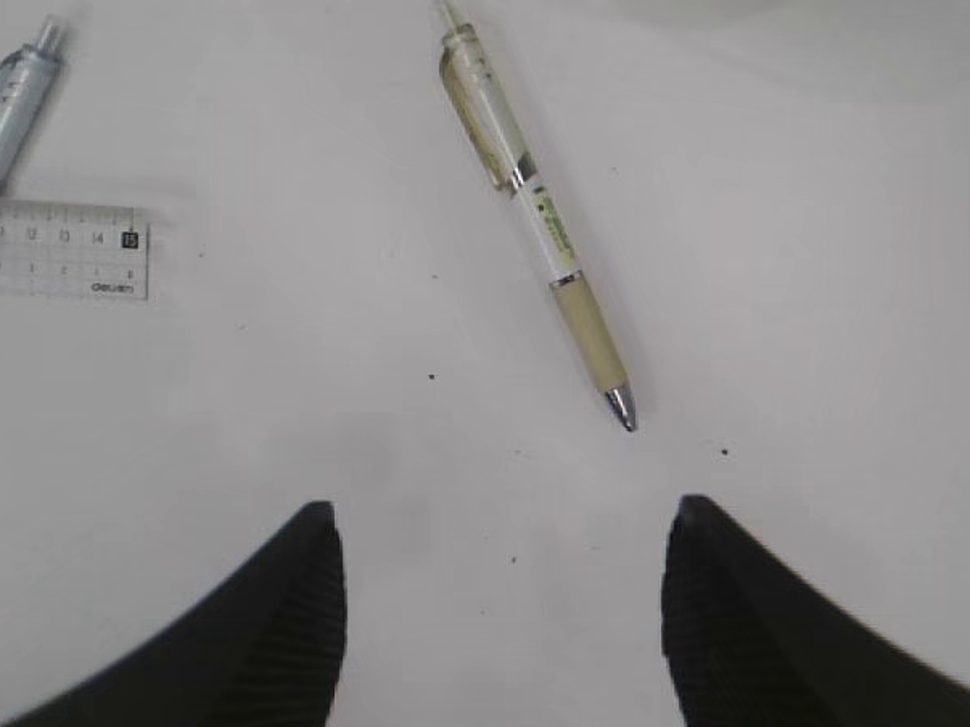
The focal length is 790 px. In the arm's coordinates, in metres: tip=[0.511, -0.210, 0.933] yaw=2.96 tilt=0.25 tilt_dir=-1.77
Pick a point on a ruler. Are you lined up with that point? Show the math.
Ruler: pixel (63, 250)
Spot straight below the gripper: (492, 356)
Gap right in the picture ≈ -0.136 m
Gap up in the picture ≈ 0.035 m
Picture right, in the arm's axes = (cos(yaw), sin(yaw)) = (cos(2.96), sin(2.96)) = (-0.984, 0.181)
Picture up, in the arm's axes = (-sin(yaw), cos(yaw)) = (-0.181, -0.984)
Move = gap right * picture right + gap up * picture up = -0.136 * (-0.984, 0.181) + 0.035 * (-0.181, -0.984) = (0.127, -0.059) m
Goal = tip + move = (0.511, -0.210) + (0.127, -0.059) = (0.638, -0.269) m
Distance to move = sqrt(0.127^2 + (-0.059)^2) = 0.140 m
Lined up (within 0.02 m)? 0.140 >= 0.02, so no
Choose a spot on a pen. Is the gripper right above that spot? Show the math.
Pen: pixel (478, 97)
Spot straight below the gripper: (492, 356)
Gap right in the picture ≈ -0.004 m
Gap up in the picture ≈ 0.082 m
Picture right, in the arm's axes = (cos(yaw), sin(yaw)) = (cos(2.96), sin(2.96)) = (-0.984, 0.181)
Picture up, in the arm's axes = (-sin(yaw), cos(yaw)) = (-0.181, -0.984)
Move = gap right * picture right + gap up * picture up = -0.004 * (-0.984, 0.181) + 0.082 * (-0.181, -0.984) = (-0.011, -0.081) m
Goal = tip + move = (0.511, -0.210) + (-0.011, -0.081) = (0.500, -0.291) m
Distance to move = sqrt((-0.011)^2 + (-0.081)^2) = 0.082 m
Lined up (within 0.02 m)? 0.082 >= 0.02, so no
